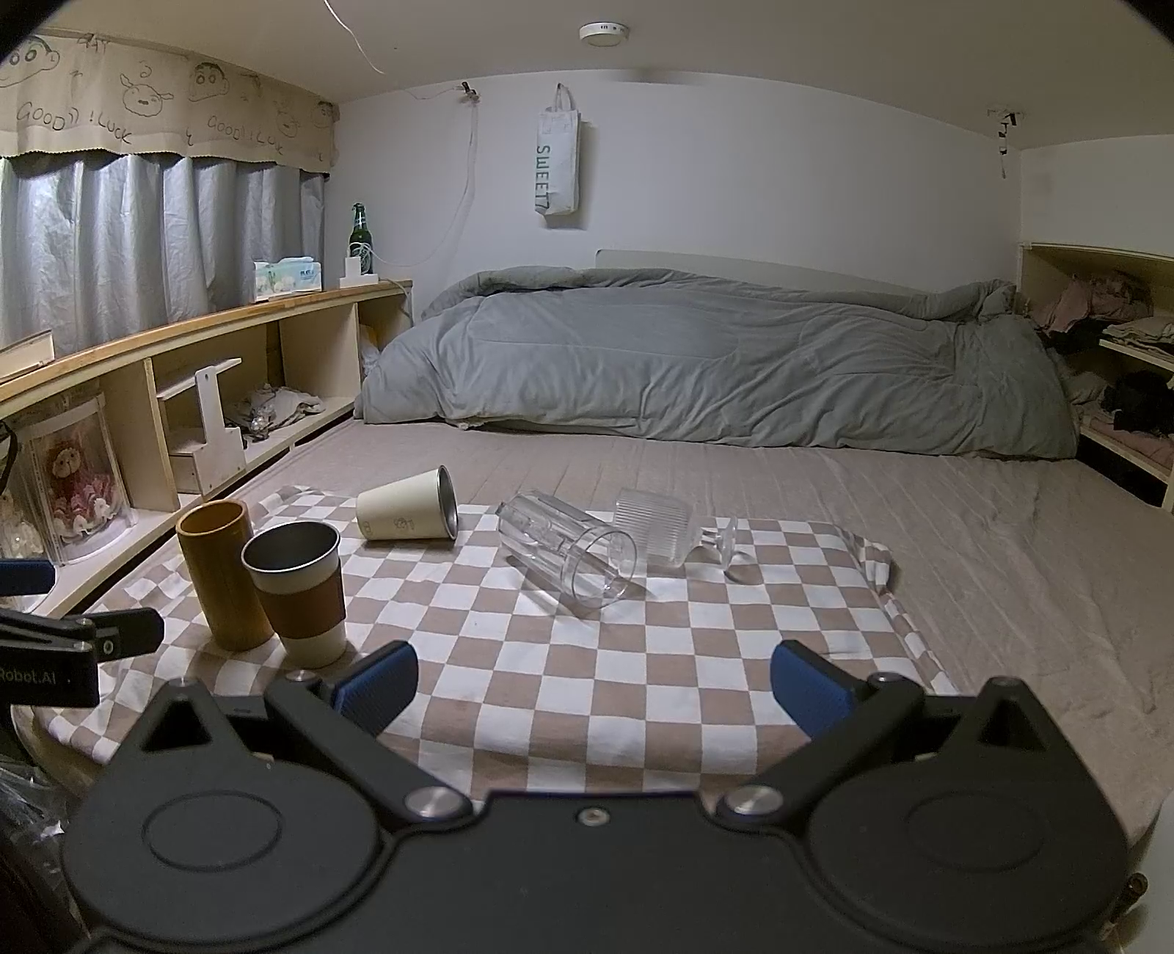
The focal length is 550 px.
To push the cream cup at (408, 507) toward the brown cylinder cup at (221, 580), should I put my hand on the left or right side of the cream cup at (408, 507), as seen from the camera? Answer: Right.
Which direction, right or left from the camera's perspective, does the brown cylinder cup at (221, 580) travel if someone pushes it directly toward the cream cup at (408, 507)? Answer: Right.
